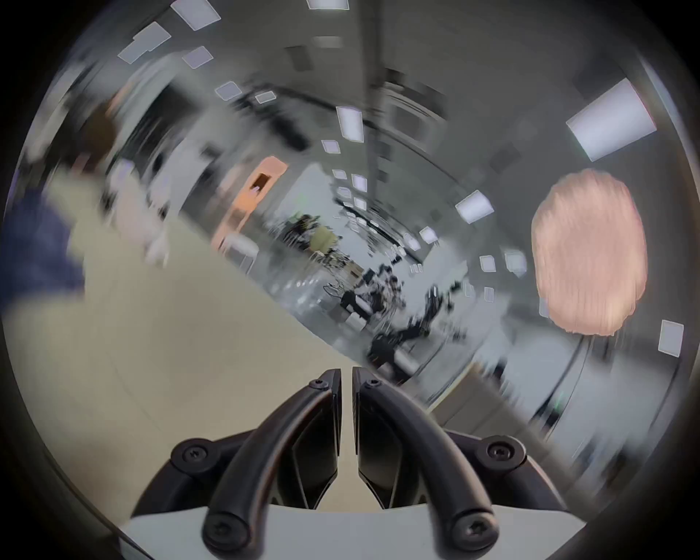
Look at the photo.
Input: Checking: how far is the surface at (x=470, y=214) from the surface at (x=348, y=369)? [m] Reply in plain English.
Output: 4.50 m or so.
Input: Is it the case that the surface at (x=336, y=242) lies farther from the camera than the surface at (x=215, y=344)?
Output: yes
Input: How far away does the surface at (x=348, y=369) sit from the point where this was shot? [m] Reply in plain English.
Output: Approximately 0.84 m.
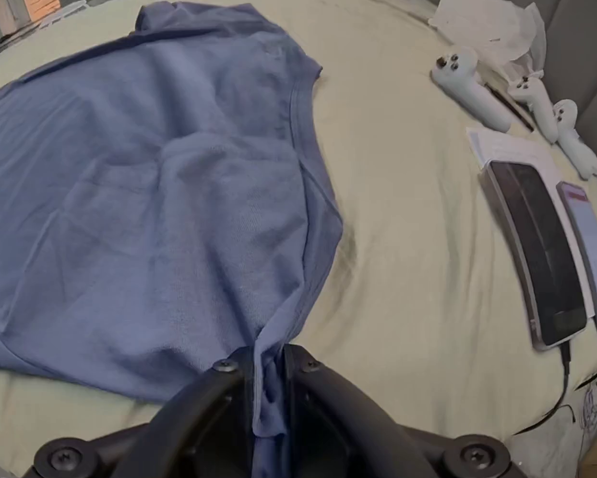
Input: Checking: how far is the surface at (x=356, y=337) from the surface at (x=308, y=21)? [m] Reply in plain English.
Output: 0.44 m or so.
Input: Is it the case that the surface at (x=308, y=21) lies farther from the camera than the surface at (x=453, y=298)?
Output: yes
Input: How far away does the surface at (x=410, y=90) sit from the point where this was shot? [m] Reply in plain English.
Output: Approximately 0.26 m.
